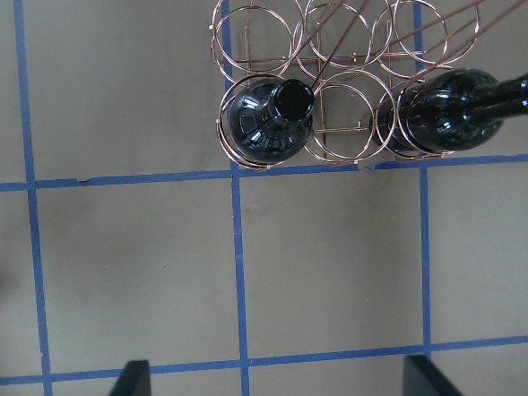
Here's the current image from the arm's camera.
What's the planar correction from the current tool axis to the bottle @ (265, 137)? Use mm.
Right by 5 millimetres and up by 103 millimetres.
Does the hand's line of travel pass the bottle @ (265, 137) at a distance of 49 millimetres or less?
No.
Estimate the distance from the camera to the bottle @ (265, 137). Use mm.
329 millimetres.
